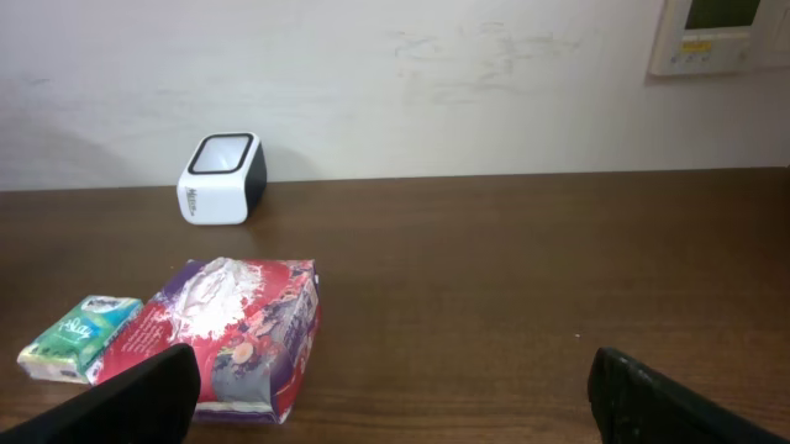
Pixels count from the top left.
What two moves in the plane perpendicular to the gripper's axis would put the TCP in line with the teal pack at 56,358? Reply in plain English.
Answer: To line the gripper up with the teal pack at 56,358 in its own frame, it should move 25.3 cm left and 14.7 cm down.
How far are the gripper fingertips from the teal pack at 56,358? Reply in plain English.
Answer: The teal pack at 56,358 is located 33.1 cm from the end effector's fingertips.
